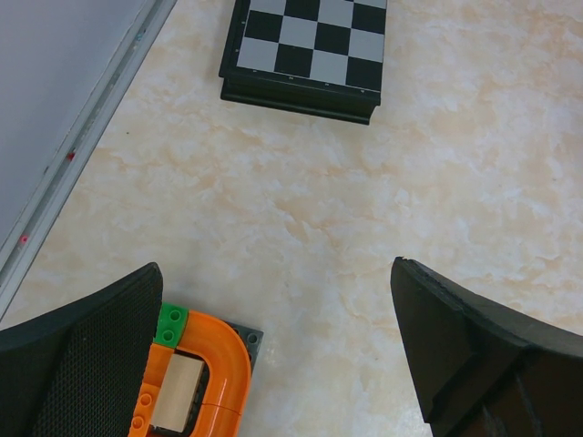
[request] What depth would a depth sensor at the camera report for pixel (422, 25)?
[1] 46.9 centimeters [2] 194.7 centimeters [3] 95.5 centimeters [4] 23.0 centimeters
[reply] 1
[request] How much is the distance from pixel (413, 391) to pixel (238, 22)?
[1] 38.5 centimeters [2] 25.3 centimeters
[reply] 1
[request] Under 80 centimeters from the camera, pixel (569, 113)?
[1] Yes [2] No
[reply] 1
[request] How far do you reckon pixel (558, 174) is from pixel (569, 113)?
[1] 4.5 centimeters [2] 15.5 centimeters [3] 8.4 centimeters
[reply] 3
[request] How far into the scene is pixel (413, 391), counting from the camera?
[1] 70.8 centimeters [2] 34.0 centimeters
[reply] 2
